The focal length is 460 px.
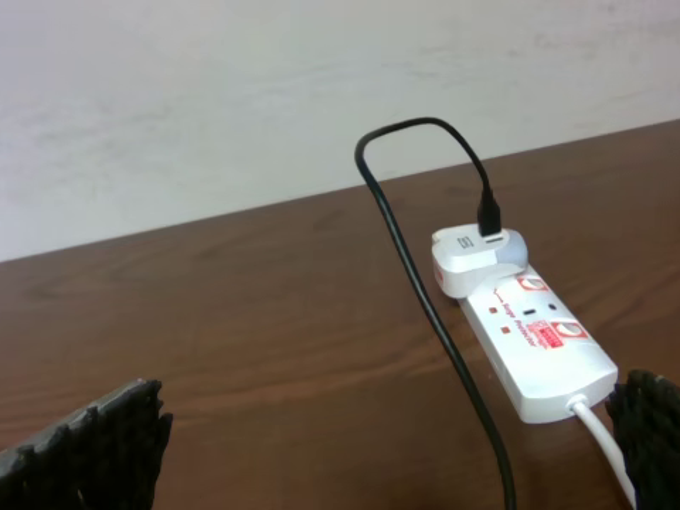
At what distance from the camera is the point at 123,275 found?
0.540 metres

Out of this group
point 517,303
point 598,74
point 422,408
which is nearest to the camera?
point 422,408

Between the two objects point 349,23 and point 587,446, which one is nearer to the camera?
point 587,446

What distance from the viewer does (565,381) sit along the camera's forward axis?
255mm

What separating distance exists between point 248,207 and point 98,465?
56.9cm

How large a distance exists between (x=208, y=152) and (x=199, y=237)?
0.107 metres

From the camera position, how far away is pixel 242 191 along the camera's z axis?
61.9cm

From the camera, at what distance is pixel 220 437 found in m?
0.309

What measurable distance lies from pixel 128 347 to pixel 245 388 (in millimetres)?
139

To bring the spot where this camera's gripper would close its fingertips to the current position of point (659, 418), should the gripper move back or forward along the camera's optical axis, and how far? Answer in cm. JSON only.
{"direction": "back", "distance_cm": 2.0}

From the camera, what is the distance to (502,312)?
315mm

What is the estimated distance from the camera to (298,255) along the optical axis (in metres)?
0.494

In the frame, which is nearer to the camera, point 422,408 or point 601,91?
point 422,408

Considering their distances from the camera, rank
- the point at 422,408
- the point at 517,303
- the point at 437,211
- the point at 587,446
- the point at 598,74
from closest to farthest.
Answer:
the point at 587,446 < the point at 422,408 < the point at 517,303 < the point at 437,211 < the point at 598,74

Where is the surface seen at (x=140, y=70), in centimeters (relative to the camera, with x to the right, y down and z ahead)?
(-22.5, -21.0, 53.8)

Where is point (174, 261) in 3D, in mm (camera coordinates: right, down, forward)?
(-187, 7, 541)

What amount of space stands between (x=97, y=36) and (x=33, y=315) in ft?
1.006

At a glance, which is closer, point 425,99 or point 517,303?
point 517,303

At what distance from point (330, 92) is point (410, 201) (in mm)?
166

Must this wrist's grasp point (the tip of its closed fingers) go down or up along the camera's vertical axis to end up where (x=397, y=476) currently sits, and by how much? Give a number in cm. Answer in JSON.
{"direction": "down", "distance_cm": 9.0}

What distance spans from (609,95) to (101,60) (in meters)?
0.634

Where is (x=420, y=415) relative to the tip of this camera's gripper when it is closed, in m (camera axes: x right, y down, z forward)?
(0.043, 0.067, 0.191)

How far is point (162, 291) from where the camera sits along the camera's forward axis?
49.0 cm

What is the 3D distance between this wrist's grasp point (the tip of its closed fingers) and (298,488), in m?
0.199

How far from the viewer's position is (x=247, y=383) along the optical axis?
0.346 m

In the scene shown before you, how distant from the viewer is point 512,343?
11.36 inches

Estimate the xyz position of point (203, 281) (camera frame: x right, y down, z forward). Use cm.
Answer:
(-14.0, 2.7, 48.9)
